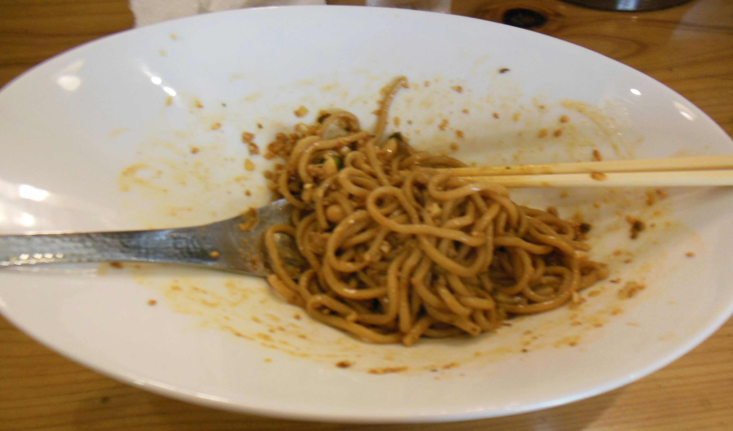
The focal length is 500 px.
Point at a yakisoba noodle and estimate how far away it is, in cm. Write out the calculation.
Position in the image: (412, 238)
Opposite edges: (271, 188), (576, 294)
Apparent size = √((576 − 271)² + (294 − 188)²) = 323 px
Actual size ≈ 12.0 cm
Depth = focal length × actual size / apparent size = 500 × 12.0 / 323 = 18.6 cm
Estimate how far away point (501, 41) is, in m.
0.202
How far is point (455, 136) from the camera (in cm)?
21.8
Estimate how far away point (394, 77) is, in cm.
20.9
